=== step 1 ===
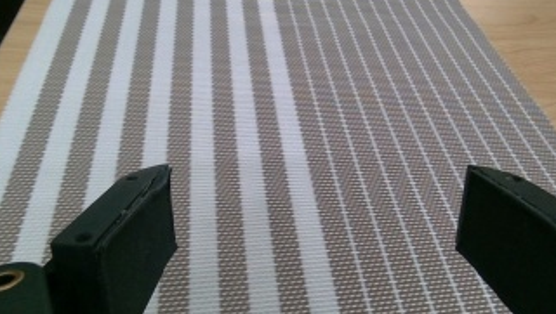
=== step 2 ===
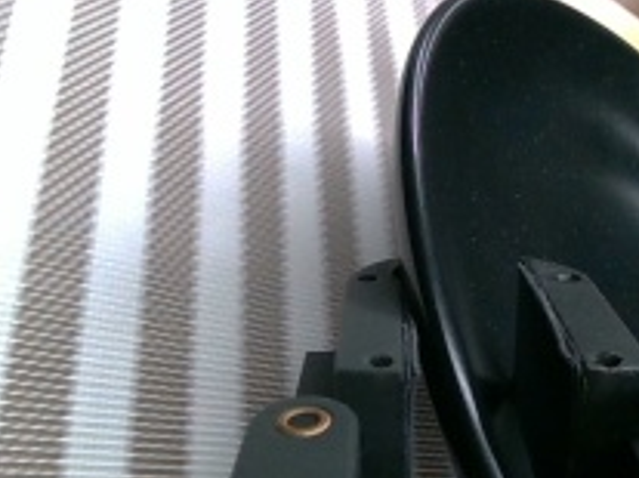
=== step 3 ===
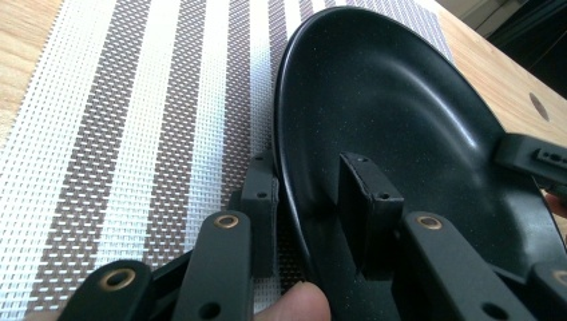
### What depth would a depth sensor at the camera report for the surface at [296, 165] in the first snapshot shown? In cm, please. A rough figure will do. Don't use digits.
nineteen centimetres

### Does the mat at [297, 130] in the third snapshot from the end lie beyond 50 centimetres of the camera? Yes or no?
no

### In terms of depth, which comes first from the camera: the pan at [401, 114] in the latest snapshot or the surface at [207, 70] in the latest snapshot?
the surface at [207, 70] in the latest snapshot

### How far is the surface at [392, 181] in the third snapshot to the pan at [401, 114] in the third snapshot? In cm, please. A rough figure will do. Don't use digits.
five centimetres

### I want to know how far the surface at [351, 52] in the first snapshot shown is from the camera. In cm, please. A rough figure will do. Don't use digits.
twenty-five centimetres

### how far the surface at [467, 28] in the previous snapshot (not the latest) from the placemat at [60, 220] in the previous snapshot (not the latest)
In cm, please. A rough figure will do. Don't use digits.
eleven centimetres

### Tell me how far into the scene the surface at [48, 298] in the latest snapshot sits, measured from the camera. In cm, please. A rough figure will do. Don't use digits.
seven centimetres

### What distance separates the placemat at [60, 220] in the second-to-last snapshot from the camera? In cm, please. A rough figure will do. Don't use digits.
fifteen centimetres

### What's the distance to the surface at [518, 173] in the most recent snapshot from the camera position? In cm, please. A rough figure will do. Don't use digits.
twenty centimetres

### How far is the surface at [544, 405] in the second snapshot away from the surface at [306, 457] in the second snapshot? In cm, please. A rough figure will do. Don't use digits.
three centimetres

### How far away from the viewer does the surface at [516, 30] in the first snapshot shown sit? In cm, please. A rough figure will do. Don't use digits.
twenty-eight centimetres

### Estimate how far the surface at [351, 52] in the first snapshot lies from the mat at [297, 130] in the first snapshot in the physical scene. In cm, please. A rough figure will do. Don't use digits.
eight centimetres

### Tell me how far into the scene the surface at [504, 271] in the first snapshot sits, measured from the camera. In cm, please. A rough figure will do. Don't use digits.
eight centimetres

